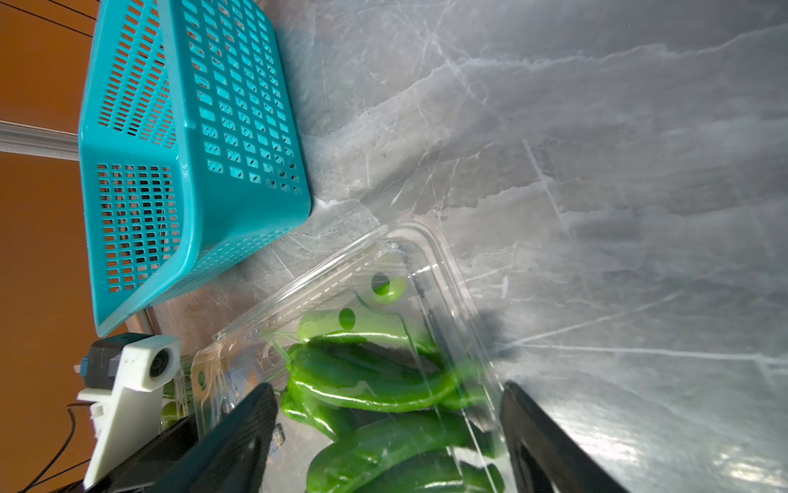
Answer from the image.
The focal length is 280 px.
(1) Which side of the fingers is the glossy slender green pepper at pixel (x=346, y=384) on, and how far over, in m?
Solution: Maybe 0.024 meters to the left.
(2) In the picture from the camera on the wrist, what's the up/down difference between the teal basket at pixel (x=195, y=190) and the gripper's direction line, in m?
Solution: That's 0.046 meters up, gripper frame.
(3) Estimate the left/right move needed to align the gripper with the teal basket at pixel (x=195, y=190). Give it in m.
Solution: From here, 0.100 meters to the left.
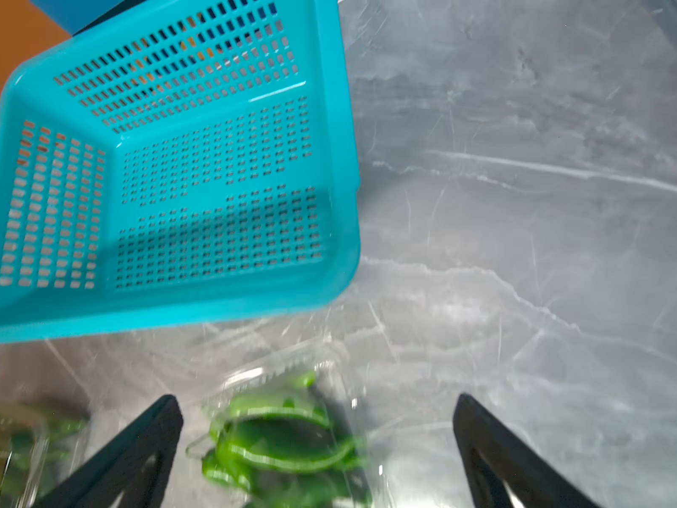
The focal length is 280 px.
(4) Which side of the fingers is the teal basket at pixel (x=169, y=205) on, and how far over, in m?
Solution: Maybe 0.175 meters to the left.
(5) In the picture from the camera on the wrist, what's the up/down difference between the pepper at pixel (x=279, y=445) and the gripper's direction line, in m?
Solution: That's 0.142 meters down, gripper frame.
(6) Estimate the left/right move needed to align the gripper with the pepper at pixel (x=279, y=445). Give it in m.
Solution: From here, 0.029 meters to the left.
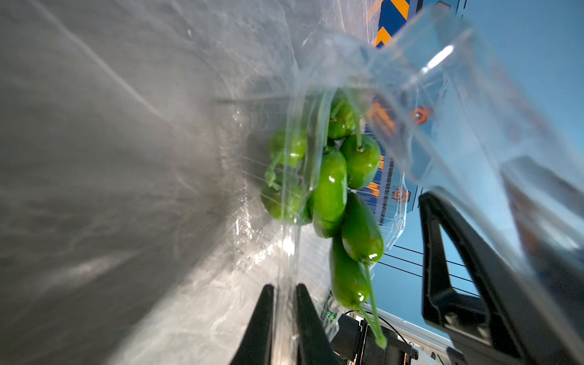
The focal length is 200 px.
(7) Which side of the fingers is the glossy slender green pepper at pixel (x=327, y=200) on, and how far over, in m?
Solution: Maybe 0.024 meters to the right.
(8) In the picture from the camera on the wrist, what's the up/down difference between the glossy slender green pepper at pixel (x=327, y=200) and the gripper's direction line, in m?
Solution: That's 0.024 meters up, gripper frame.
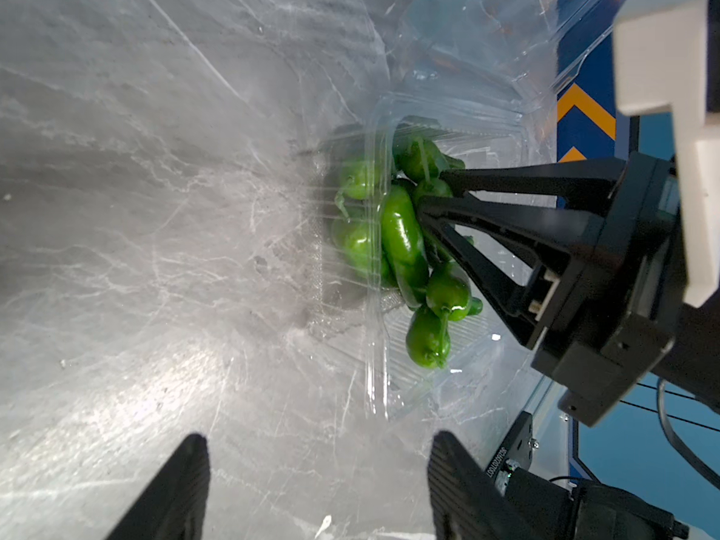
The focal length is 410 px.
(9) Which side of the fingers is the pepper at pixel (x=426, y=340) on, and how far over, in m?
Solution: Maybe 0.052 meters to the right.
